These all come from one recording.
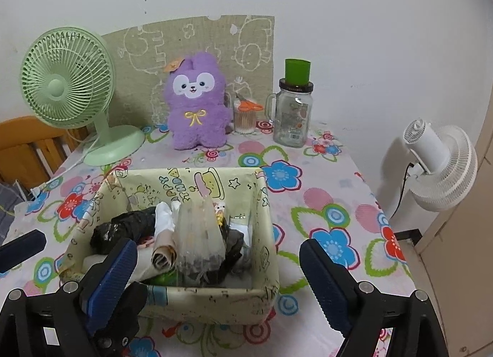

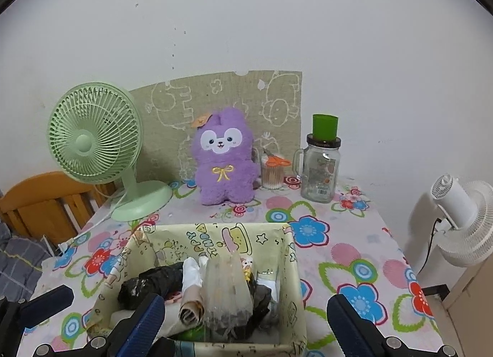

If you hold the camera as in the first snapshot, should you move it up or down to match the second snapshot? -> up
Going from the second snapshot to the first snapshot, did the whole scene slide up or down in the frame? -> up
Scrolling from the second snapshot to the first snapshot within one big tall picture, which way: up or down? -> down
